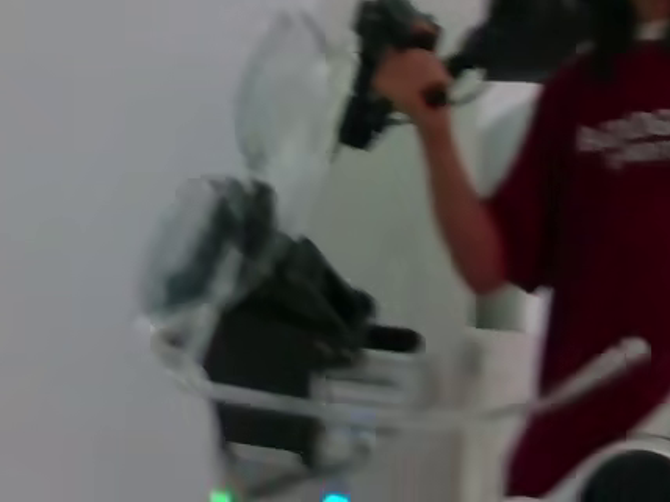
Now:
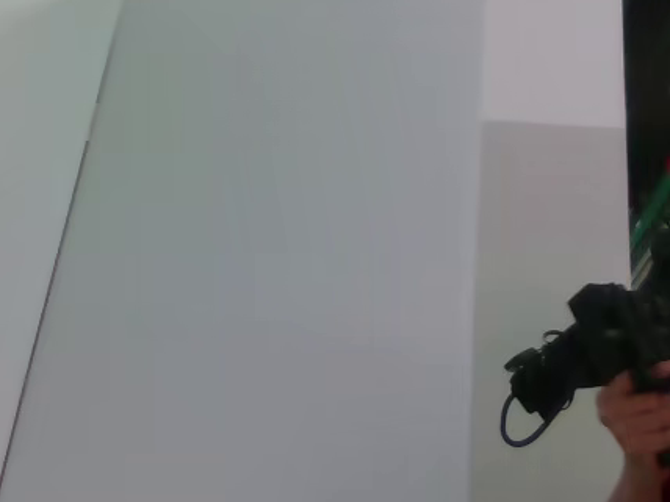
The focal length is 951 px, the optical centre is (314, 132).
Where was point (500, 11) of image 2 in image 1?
out of view
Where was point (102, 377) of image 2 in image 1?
out of view
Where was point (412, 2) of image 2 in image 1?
out of view
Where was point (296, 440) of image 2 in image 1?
[126, 178]
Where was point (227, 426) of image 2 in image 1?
[54, 167]
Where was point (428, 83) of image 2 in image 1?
out of view
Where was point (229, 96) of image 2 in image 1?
out of view
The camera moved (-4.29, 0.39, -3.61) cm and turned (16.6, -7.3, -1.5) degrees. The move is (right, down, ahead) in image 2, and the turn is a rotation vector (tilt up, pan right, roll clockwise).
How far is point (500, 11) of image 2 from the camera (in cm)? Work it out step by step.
Match in image 1: out of view, so can't triangulate
Depth ≈ 199.9 cm
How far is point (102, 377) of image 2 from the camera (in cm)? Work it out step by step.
Match in image 1: out of view, so can't triangulate
Depth ≈ 78.7 cm
